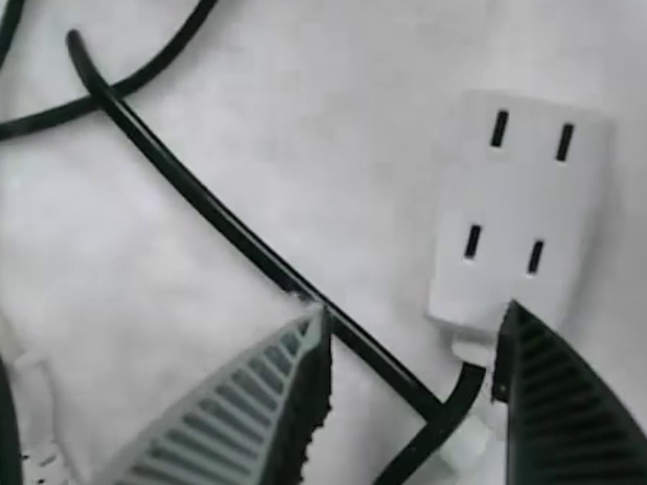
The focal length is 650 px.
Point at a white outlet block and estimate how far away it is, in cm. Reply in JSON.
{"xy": [522, 186], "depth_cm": 13.5}
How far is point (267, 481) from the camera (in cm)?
8.6
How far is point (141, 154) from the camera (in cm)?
15.8
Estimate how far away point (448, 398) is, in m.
0.146
